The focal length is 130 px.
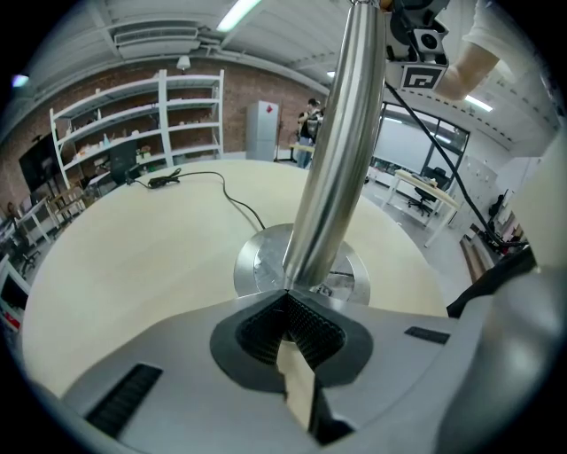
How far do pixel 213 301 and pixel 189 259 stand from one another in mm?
71

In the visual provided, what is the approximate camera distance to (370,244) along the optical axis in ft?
0.70

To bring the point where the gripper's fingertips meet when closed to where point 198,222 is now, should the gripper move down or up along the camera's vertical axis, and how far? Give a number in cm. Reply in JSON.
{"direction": "up", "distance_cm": 5.7}

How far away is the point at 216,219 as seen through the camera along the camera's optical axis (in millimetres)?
217

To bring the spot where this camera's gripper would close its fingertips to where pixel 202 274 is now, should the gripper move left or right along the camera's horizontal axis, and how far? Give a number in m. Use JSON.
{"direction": "left", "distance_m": 0.104}

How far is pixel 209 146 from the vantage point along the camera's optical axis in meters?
2.07

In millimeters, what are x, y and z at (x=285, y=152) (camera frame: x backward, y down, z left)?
(-3964, -2289, 16)

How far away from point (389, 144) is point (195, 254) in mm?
5073

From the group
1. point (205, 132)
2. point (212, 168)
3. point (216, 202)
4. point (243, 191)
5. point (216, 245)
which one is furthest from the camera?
point (205, 132)

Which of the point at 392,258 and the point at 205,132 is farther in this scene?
the point at 205,132

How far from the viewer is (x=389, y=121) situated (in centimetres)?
283.4

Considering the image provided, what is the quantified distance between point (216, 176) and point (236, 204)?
214mm

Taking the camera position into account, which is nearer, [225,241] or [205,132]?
[225,241]

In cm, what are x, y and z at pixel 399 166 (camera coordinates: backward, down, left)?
(-312.2, -175.8, -340.1)

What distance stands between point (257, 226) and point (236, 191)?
14.9cm

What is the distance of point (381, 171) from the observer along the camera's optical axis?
3.51 metres

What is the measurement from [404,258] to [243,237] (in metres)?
0.28

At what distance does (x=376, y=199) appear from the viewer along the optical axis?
8.537ft

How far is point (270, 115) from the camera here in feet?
7.85

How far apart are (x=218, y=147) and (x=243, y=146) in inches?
39.25

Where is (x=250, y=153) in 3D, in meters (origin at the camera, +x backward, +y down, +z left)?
(-2.951, -1.711, 0.869)

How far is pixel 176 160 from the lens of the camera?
6.119 ft

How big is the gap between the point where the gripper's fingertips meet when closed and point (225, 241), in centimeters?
12.1

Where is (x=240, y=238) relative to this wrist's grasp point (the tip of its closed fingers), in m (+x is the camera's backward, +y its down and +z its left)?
(-0.077, -0.032, 0.074)

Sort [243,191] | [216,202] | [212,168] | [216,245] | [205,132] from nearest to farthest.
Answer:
[216,245], [216,202], [243,191], [212,168], [205,132]

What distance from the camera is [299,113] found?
133.24 inches

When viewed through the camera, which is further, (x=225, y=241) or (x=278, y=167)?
(x=278, y=167)
